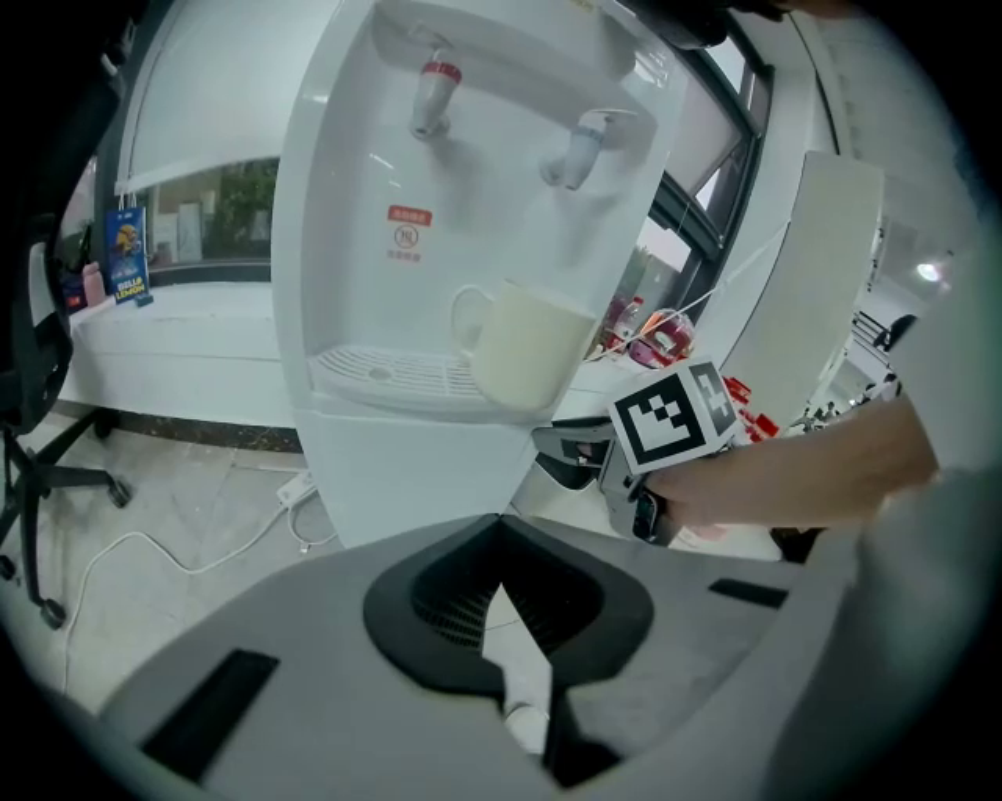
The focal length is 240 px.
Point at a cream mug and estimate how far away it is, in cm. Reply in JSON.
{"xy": [526, 343], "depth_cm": 15.9}
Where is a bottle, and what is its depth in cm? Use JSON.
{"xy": [628, 324], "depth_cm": 71.0}
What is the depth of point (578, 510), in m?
0.680
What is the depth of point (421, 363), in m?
0.212
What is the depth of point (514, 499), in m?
0.624
